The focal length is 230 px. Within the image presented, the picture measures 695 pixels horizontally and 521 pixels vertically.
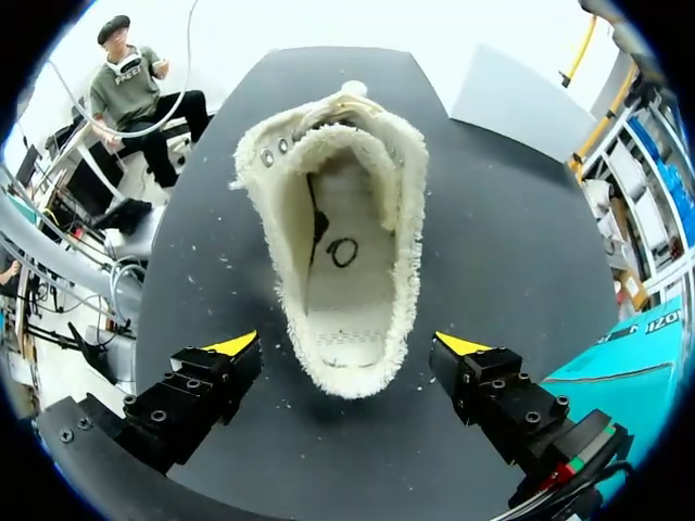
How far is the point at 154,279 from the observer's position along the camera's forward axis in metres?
0.163

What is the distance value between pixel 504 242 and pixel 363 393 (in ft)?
0.647

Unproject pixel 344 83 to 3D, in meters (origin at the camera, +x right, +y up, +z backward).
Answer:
(-0.006, 0.294, -0.305)

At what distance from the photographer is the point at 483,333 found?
0.160 m

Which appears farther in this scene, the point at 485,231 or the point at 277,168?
the point at 485,231

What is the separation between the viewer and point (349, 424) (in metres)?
0.131

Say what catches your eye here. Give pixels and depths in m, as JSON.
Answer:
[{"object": "shoe", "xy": [342, 240], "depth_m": 0.172}]

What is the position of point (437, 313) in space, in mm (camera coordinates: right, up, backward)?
(69, -43, -166)

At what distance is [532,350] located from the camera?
152mm

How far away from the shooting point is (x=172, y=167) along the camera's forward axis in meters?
0.981

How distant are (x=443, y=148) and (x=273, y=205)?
9.21 inches

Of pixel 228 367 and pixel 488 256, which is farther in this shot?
pixel 488 256

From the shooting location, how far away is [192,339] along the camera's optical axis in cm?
14.6

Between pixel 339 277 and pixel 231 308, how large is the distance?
88 millimetres

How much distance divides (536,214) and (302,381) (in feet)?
1.041

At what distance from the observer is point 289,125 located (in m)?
0.121

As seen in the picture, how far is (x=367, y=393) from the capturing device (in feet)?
0.335
